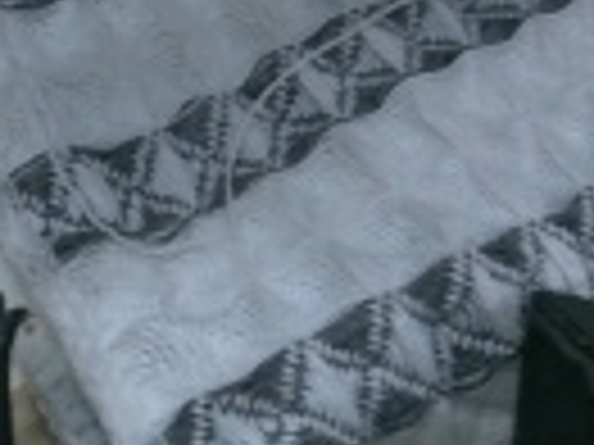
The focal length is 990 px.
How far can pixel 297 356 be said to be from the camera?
111 millimetres

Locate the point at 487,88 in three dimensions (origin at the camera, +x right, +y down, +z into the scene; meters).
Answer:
(0.024, -0.017, 0.131)

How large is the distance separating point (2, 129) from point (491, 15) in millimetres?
66

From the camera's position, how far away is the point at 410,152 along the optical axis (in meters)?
0.126

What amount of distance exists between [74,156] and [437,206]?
45 millimetres

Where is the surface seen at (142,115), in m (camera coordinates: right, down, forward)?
(-0.020, -0.013, 0.123)

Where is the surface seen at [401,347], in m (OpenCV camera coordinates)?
(0.012, 0.014, 0.114)

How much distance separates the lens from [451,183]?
0.124 meters

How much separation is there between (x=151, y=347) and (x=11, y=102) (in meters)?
0.037

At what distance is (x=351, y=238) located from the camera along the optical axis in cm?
11.9

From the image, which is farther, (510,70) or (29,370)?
(510,70)

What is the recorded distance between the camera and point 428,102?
0.129 meters

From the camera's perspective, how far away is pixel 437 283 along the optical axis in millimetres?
118

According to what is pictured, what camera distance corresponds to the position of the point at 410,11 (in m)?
0.135

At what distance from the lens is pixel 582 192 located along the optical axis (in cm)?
12.6

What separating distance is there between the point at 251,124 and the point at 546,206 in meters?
0.037

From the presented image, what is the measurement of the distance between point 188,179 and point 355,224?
21 mm

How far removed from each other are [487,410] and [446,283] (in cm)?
1.6

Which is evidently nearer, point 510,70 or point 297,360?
point 297,360

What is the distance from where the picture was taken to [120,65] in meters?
0.126
